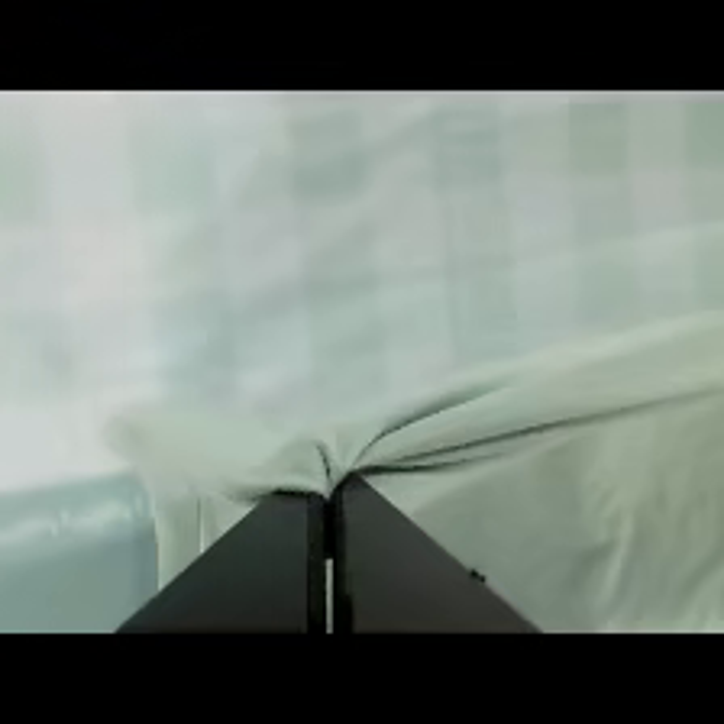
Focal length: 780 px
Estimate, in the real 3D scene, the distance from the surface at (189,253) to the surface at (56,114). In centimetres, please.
My estimate is 8.7 centimetres.
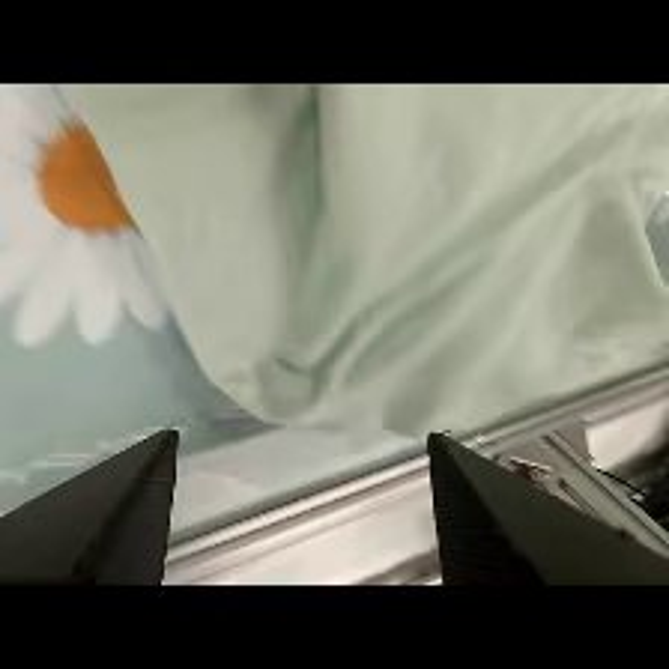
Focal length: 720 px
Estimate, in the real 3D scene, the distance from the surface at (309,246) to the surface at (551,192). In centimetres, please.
My estimate is 12.3 centimetres.
